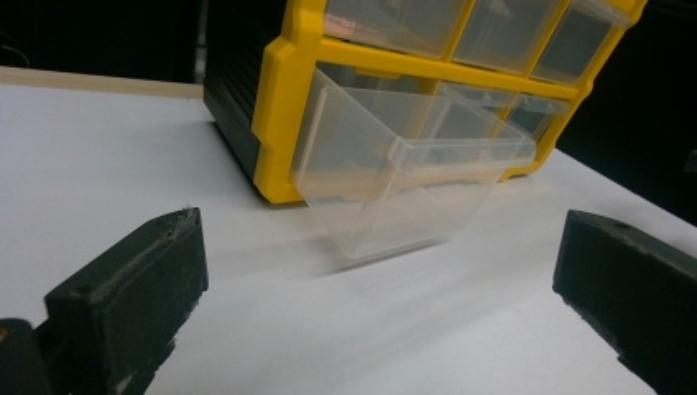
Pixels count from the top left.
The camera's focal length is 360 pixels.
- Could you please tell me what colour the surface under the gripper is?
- White
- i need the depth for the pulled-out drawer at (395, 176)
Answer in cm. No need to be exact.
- Estimated at 18 cm.
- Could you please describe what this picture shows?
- Two dark gripper fingers are open in front of a yellow and black storage organizer on a white surface, with one of its clear plastic drawers pulled out.
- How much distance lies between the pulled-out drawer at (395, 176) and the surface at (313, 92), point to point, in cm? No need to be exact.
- Roughly 8 cm in a straight line.
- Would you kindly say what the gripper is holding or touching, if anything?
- Nothing
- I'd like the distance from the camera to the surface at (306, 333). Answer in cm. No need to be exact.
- Estimated at 19 cm.
